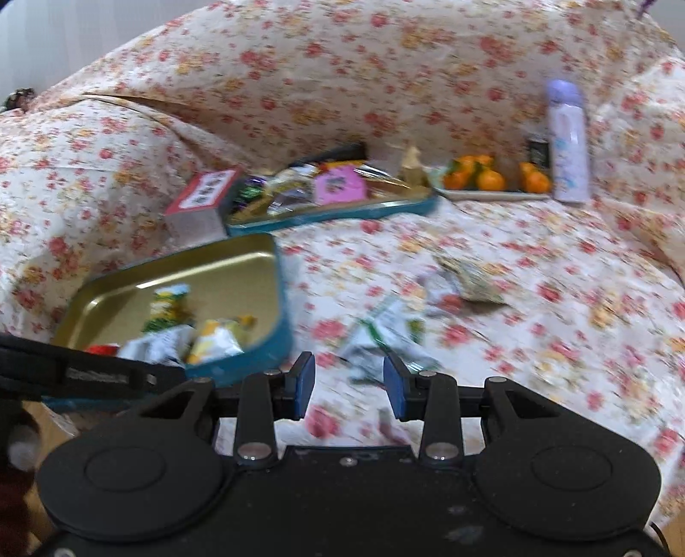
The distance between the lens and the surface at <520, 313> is 251 millimeters.
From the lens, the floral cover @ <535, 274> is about 288 millimeters away.
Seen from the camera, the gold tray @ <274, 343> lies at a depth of 234 millimeters.
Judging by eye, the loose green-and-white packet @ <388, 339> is 217 millimeters from the camera.
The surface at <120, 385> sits 104 millimeters from the camera.
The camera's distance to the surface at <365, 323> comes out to 237 millimeters.
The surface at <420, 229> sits 382 millimeters from the camera.
